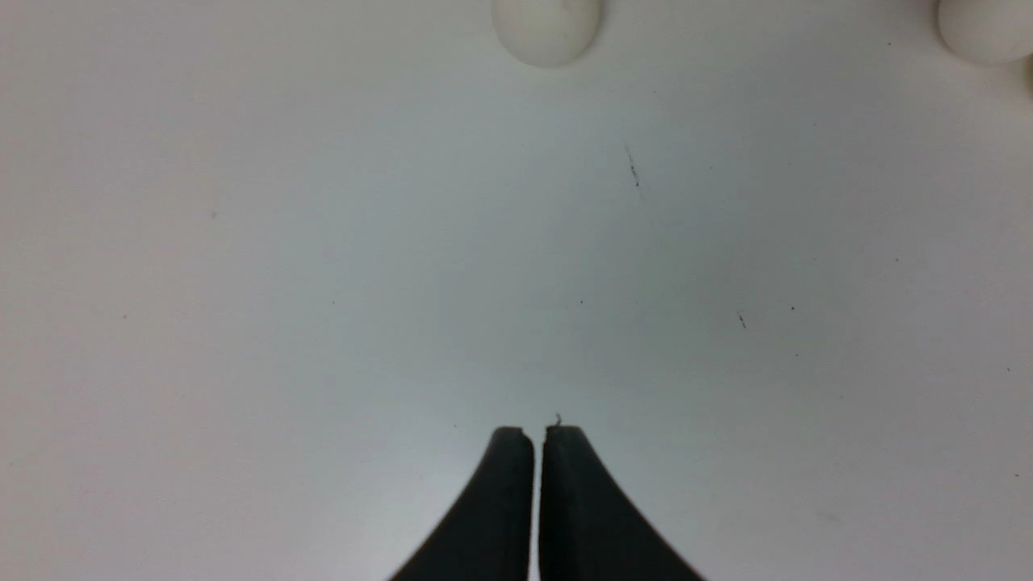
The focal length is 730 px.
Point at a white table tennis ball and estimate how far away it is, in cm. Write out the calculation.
Pixel: (546, 29)
Opposite edges: (496, 33), (595, 33)
Size in the image = 595 - 496 = 99 px
Actual size ≈ 3.7 cm
Distance from the camera = focal length · actual size / size in the image = 730 · 3.7 / 99 = 27.3 cm
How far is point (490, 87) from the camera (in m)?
0.29
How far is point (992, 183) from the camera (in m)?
0.27
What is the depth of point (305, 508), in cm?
27.8
